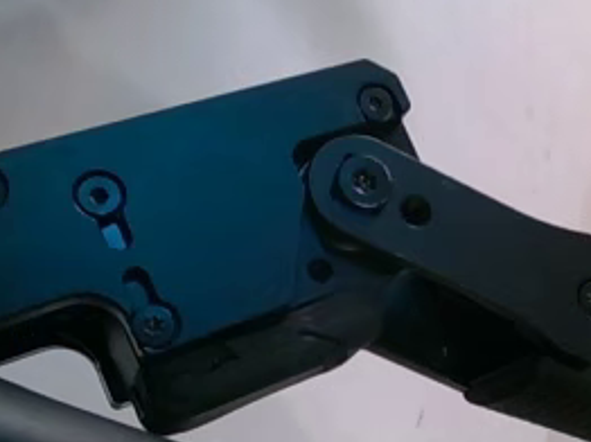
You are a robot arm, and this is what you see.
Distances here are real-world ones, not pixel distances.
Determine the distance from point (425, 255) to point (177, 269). 2.3 centimetres
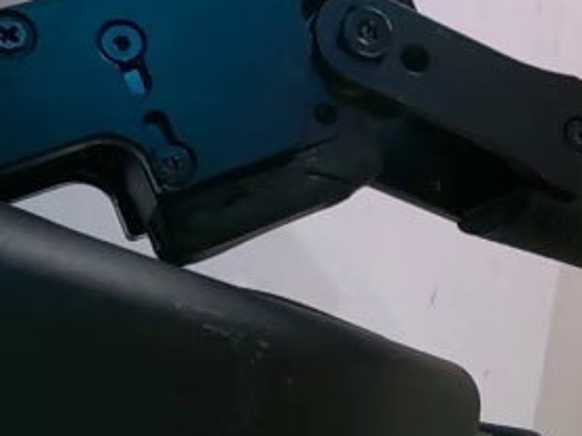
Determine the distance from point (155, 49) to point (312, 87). 1.6 centimetres
